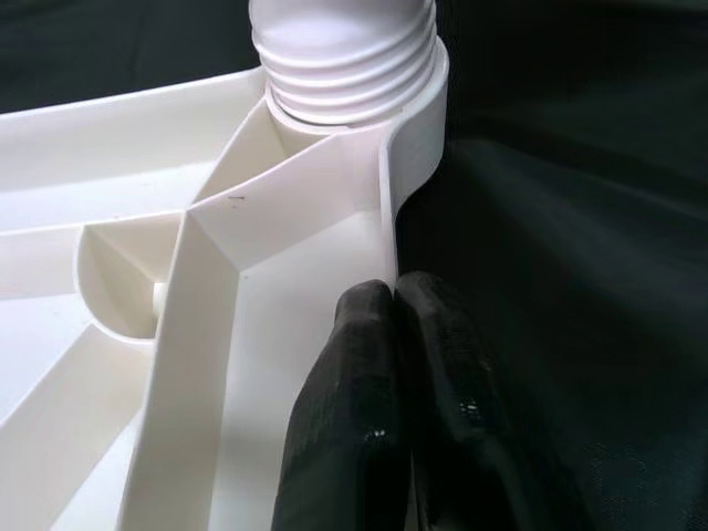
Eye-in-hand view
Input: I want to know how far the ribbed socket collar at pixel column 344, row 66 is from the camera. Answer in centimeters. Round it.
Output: 13
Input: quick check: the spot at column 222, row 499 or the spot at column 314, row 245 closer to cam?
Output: spot at column 222, row 499
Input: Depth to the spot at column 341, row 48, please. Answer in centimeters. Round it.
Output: 12
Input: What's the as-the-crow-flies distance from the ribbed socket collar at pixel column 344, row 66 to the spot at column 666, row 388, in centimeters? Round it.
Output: 12
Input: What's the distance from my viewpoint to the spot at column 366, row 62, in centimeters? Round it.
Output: 13
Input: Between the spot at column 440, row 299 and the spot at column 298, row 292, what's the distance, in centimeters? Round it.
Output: 8
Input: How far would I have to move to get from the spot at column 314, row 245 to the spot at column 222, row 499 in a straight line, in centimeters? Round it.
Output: 8
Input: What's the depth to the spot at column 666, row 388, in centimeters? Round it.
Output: 11
